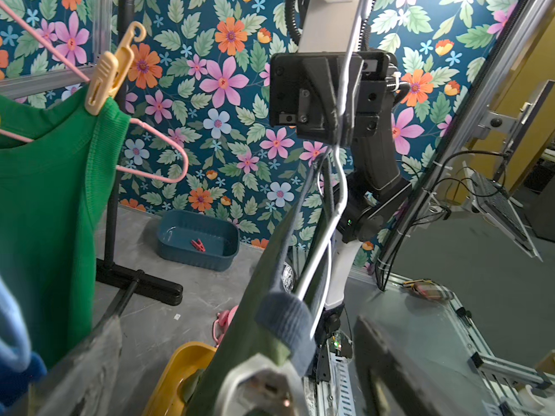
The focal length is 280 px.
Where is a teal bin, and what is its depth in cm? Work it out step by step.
Location: (184, 226)
Edge pixels: (158, 230), (238, 249)
Size in the image = √((238 - 158)² + (249 - 230)²) = 82 px
Physical size ≈ 26.0 cm
Distance = focal length × physical size / size in the image = 280 × 26.0 / 82 = 88.8 cm
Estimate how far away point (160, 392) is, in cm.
50.4
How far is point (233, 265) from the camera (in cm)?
88.6
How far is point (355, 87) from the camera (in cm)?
22.5
